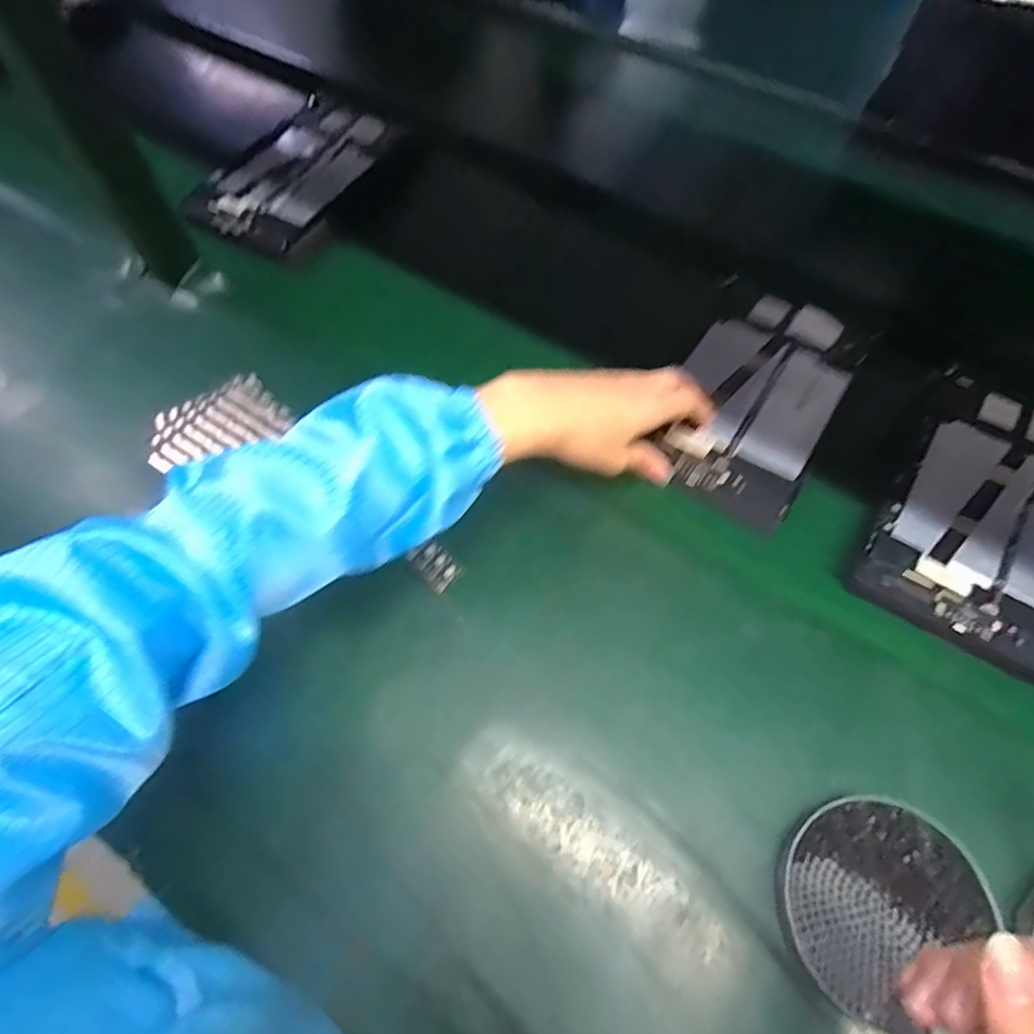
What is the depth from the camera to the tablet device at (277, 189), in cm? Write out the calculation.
Opposite edges: (180, 210), (401, 131)
Physical size across the view ≈ 26.6 cm
Size in pixels = √((401 - 180)² + (210 - 131)²) = 235 px
Focal length ≈ 610 px
Depth = focal length · physical size / size in pixels = 610 · 26.6 / 235 = 69.0 cm
